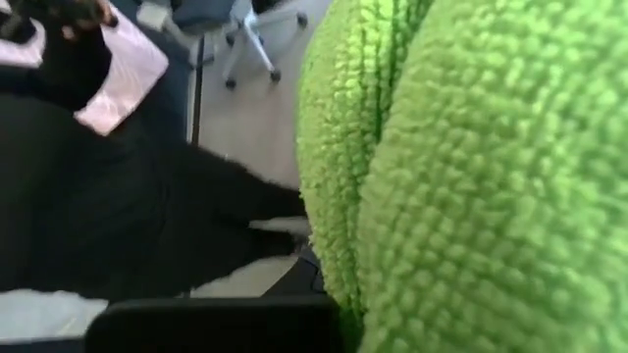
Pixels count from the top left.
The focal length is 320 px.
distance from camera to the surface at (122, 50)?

1.96 m

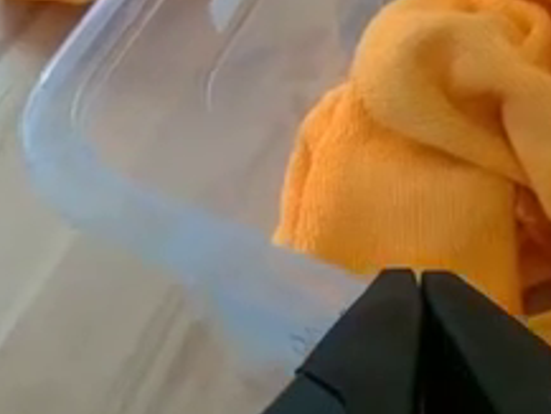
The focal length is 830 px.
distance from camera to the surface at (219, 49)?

0.24 m

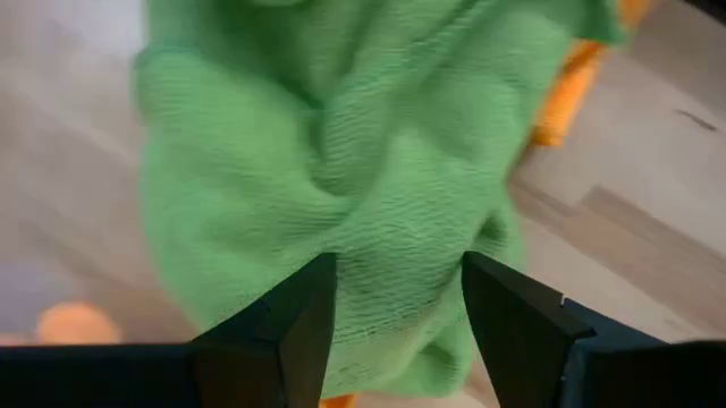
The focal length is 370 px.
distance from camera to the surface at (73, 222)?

0.20 m

